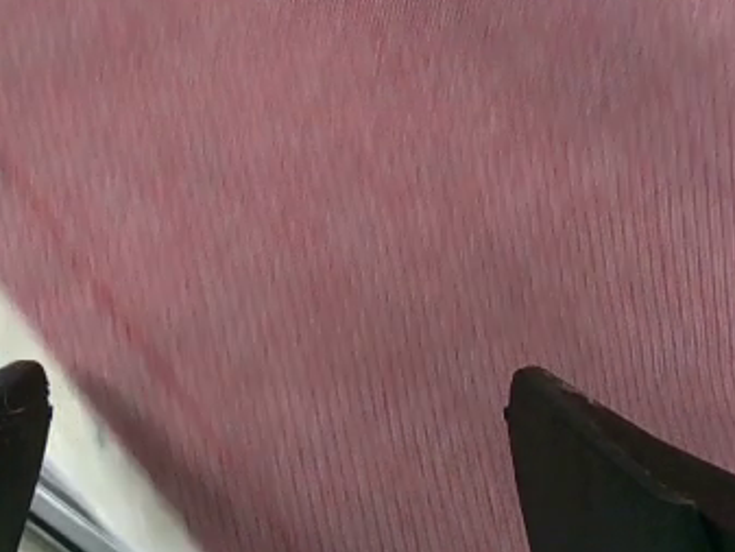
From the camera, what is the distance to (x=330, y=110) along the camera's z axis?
0.592ft

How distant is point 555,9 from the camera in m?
0.190

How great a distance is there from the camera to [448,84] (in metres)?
0.186

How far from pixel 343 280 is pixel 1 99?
0.078 m

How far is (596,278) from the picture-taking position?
0.587 feet

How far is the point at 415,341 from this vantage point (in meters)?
0.172

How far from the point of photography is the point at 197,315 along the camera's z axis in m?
0.167

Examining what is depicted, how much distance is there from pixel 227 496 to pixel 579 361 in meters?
0.074

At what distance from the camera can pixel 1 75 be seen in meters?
0.168

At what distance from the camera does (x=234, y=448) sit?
0.535 feet

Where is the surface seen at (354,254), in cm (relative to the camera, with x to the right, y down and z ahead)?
(-0.3, -0.4, 17.3)

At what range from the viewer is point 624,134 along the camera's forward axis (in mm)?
186

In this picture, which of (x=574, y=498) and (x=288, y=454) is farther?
(x=288, y=454)

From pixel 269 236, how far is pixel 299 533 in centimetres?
5.8

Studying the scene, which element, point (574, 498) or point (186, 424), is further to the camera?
point (186, 424)

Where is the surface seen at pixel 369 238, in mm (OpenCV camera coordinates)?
(0, -8, 174)

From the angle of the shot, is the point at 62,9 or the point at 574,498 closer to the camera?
the point at 574,498

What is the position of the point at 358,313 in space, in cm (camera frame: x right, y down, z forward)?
(-0.2, 0.7, 17.1)

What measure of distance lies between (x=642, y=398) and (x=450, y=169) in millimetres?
60

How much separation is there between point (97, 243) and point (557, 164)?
9.7cm
